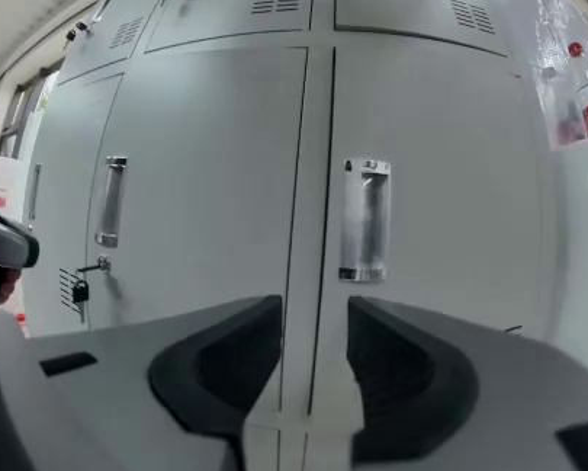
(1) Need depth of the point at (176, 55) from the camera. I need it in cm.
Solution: The camera is 22.2 centimeters from the point at (176, 55).
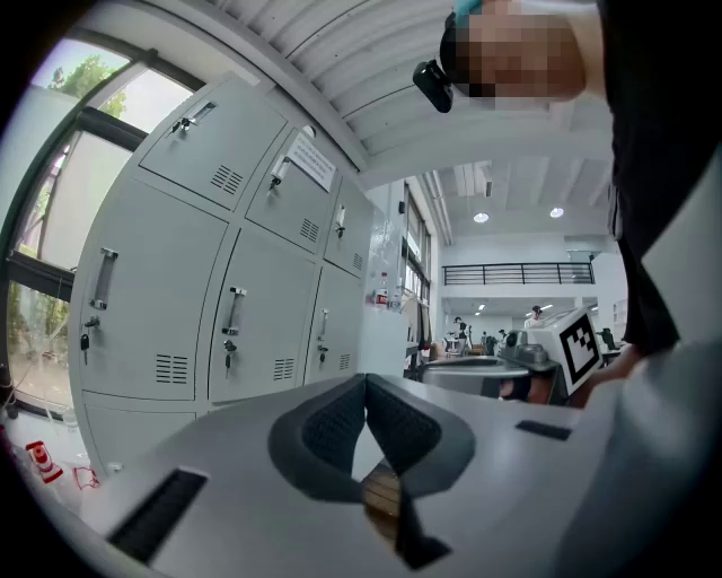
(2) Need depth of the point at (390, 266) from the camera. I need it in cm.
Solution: The camera is 113.4 centimeters from the point at (390, 266).
